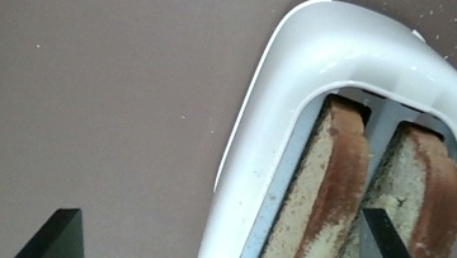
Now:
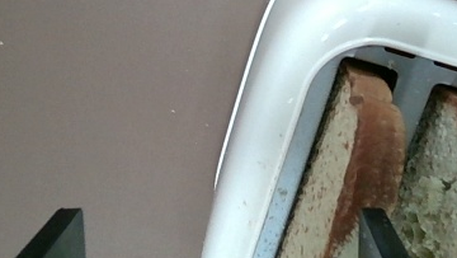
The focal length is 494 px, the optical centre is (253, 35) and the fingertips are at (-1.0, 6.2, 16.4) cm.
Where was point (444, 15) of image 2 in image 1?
[414, 67]
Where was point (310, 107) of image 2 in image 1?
[299, 130]
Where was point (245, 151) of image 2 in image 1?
[244, 161]
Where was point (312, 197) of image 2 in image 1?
[295, 203]
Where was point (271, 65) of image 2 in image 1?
[269, 93]
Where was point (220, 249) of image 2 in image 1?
[217, 239]
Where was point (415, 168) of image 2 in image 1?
[380, 186]
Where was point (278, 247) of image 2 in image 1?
[265, 241]
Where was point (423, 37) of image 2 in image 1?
[393, 84]
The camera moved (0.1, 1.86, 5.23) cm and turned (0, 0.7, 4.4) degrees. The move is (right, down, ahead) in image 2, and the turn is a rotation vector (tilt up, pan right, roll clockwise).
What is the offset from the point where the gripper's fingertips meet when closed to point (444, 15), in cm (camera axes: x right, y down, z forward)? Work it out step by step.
Same point in image 1: (414, 67)
Lens distortion: small
Without the rotation = (414, 67) rotated by (0, -0.7, -4.4) degrees = (409, 55)
Disparity in y = 55 - 15 = 40 px
Pixels from centre = 55 - 35 = 20 px
Depth = (focal length * move down - pixels from centre * move ahead) / disparity = (494 * 1.86 - 20 * 5.23) / 40 = (918.84 - 104.6) / 40 = 814.24 / 40 = 20.4 cm
Right of the camera = (x - centre x) * depth / focal length = (444 - 253) * 20.4 / 494 = 7.9 cm
Down from the camera = (y - centre y) * depth / focal length = (15 - 35) * 20.4 / 494 = -0.8 cm
Offset = (right, down, depth) - fingertips = (7.9, -0.8, 20.4) - (-1.0, 6.2, 16.4) = (8.9, -7.0, 4.0) cm
Between the fingers? no
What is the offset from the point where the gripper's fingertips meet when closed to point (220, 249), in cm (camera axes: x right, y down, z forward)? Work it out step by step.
Same point in image 1: (217, 239)
Lens distortion: small
Without the rotation = (217, 239) rotated by (0, -0.7, -4.4) degrees = (227, 242)
Disparity in x = 227 - 220 = 7 px, too small to triangulate
Depth ≈ 23.1 cm
Right of the camera = (x - centre x) * depth / focal length = (220 - 253) * 23.1 / 494 = -1.5 cm
Down from the camera = (y - centre y) * depth / focal length = (249 - 35) * 23.1 / 494 = 10.0 cm
Offset = (right, down, depth) - fingertips = (-1.5, 10.0, 23.1) - (-1.0, 6.2, 16.4) = (-0.5, 3.8, 6.7) cm
Between the fingers? no
